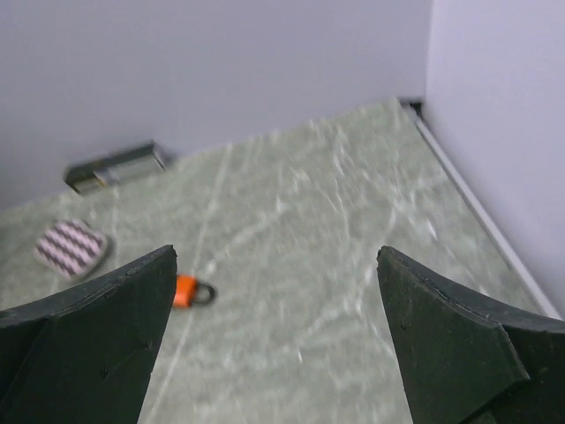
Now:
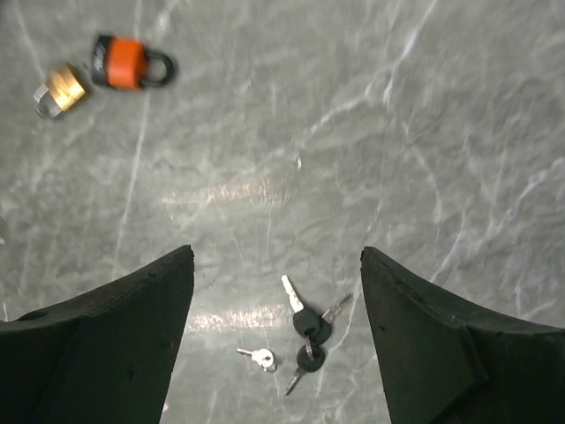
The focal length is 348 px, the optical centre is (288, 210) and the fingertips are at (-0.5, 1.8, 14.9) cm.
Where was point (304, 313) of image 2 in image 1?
out of view
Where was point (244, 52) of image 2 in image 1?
[263, 283]
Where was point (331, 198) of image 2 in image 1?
[326, 385]
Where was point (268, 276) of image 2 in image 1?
out of view
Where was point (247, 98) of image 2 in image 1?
[263, 312]
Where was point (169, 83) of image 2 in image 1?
[209, 303]
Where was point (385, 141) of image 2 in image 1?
[361, 338]
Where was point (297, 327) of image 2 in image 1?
out of view
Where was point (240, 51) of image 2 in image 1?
[260, 283]
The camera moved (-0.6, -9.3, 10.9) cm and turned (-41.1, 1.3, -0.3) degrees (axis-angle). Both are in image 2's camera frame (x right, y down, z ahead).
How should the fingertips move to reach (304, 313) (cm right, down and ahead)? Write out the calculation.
Same point in image 1: out of view, so can't triangulate
Depth by eye ≈ 29.3 cm
Right of the camera = (x - centre x) · depth / focal length = (304 - 288) · 29.3 / 348 = 1.3 cm
Down from the camera = (y - centre y) · depth / focal length = (313 - 210) · 29.3 / 348 = 8.7 cm
Offset = (right, down, depth) - fingertips = (1.3, 8.7, 29.3) - (-0.5, 1.8, 14.9) = (1.8, 6.9, 14.4) cm
Between the fingers? no
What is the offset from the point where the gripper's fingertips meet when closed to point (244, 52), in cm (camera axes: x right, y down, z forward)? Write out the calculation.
Same point in image 1: (263, 283)
Lens distortion: small
Corrected for the turn = (263, 283) rotated by (41.1, -1.3, 0.3) degrees = (251, 15)
Parallax in y = 15 - 52 = -37 px
Pixels from centre = 15 - 210 = -195 px
Depth = (focal length · move down - pixels from centre · move ahead) / parallax = (348 · (-9.3) - (-195) · 10.9) / (-37) = (-3236.4 - (-2125.5)) / (-37) = -1110.9 / (-37) = 30.0 cm
Right of the camera = (x - centre x) · depth / focal length = (244 - 288) · 30.0 / 348 = -3.8 cm
Down from the camera = (y - centre y) · depth / focal length = (52 - 210) · 30.0 / 348 = -13.6 cm
Offset = (right, down, depth) - fingertips = (-3.8, -13.6, 30.0) - (-0.5, 1.8, 14.9) = (-3.3, -15.4, 15.1) cm
Between the fingers? no
